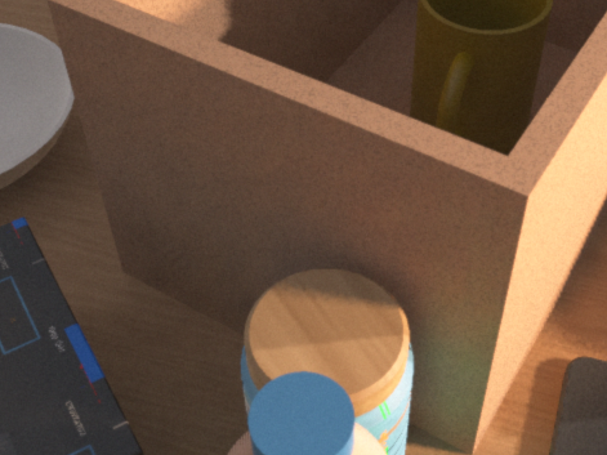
The spot at (x=52, y=329) and the mug at (x=480, y=53) are twenty-four centimetres apart.
The camera's distance to the mug at (x=480, y=53) comes out to forty-seven centimetres.
The z-distance from the camera to the spot at (x=295, y=413) is twenty-seven centimetres.
In this photo, of the spot at (x=349, y=425) and the spot at (x=52, y=329), the one closer to the camera is the spot at (x=349, y=425).
In camera coordinates, the spot at (x=40, y=67) has a depth of fifty-six centimetres.
The camera depth at the spot at (x=213, y=19) is forty-four centimetres.
